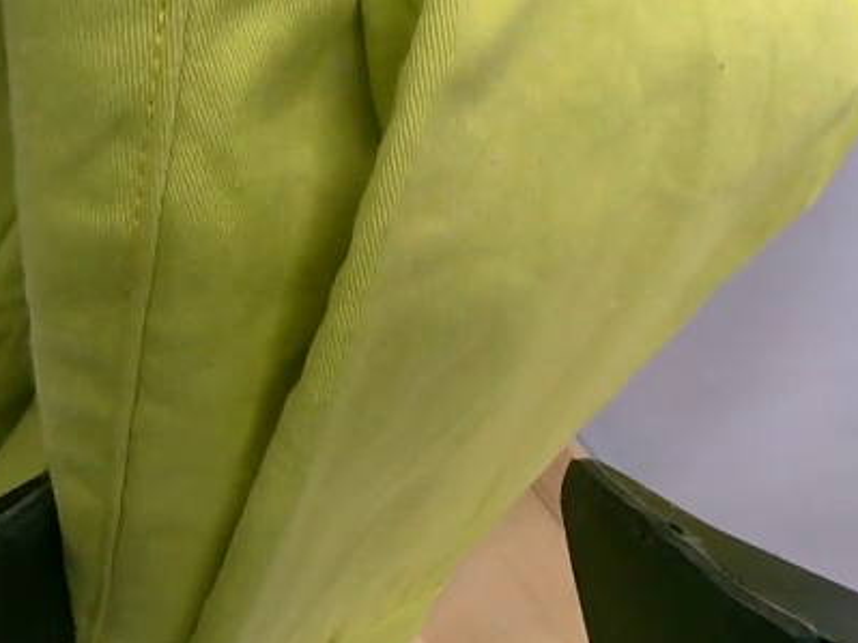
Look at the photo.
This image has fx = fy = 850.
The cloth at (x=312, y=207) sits 67mm from the gripper's fingertips.
